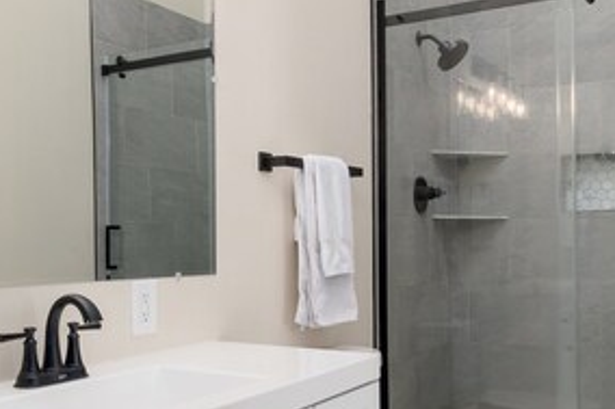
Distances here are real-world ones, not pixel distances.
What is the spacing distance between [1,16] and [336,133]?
1.28m

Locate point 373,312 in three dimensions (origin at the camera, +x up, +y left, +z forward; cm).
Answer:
(-39, -23, 264)

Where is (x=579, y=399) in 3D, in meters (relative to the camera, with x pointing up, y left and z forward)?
(-0.75, -1.05, 2.88)

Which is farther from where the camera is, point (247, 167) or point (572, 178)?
point (572, 178)

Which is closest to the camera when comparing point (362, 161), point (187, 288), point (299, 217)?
point (187, 288)

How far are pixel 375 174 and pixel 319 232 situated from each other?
2.08 ft

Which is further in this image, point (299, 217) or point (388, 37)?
point (388, 37)

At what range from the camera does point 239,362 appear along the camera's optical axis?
152 centimetres

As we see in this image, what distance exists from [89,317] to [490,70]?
6.90 ft

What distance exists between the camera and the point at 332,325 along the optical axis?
2286mm

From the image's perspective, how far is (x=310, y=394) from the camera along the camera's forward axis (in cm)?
133

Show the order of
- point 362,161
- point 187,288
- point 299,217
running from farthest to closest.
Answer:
point 362,161 > point 299,217 > point 187,288

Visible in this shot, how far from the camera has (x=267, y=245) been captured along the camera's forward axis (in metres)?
2.05

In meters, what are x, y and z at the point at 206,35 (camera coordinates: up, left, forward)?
(0.42, 0.25, 1.87)

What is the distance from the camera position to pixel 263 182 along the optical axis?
6.69ft

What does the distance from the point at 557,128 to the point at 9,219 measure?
2167 millimetres

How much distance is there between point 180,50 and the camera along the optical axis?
5.92ft

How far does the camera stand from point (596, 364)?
2.97m

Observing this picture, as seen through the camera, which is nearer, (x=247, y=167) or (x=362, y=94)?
(x=247, y=167)

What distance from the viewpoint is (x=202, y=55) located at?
6.08 ft

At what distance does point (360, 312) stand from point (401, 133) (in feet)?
2.36

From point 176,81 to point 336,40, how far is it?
85cm

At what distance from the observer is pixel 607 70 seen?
120 inches
